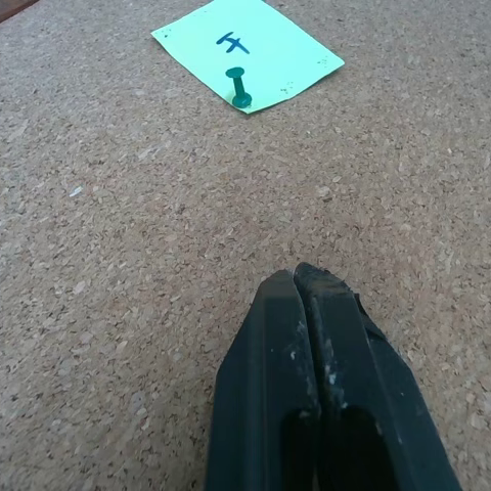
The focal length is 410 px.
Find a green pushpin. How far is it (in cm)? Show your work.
Pixel: (240, 101)
Edge pixels: (235, 68), (243, 108)
Span in the image = sqrt((243 - 235)^2 + (108 - 68)^2) = 41 px
Real span: about 1.4 cm
Distance = focal length * real span / span in the image = 410 * 1.4 / 41 = 14.0 cm
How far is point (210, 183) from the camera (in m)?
0.128
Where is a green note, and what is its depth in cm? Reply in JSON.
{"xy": [227, 35], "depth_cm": 17.9}
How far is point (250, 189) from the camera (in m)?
0.127
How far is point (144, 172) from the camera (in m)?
0.132
